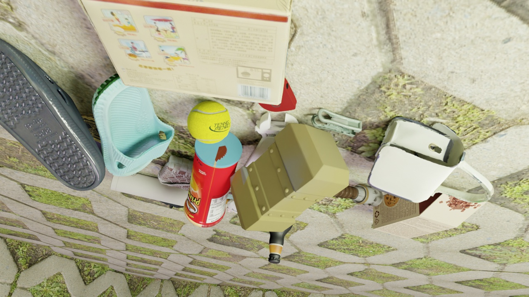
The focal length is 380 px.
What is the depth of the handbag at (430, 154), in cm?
58.8
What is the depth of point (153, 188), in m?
0.90
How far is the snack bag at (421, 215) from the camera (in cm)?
77.6
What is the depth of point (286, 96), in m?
0.52
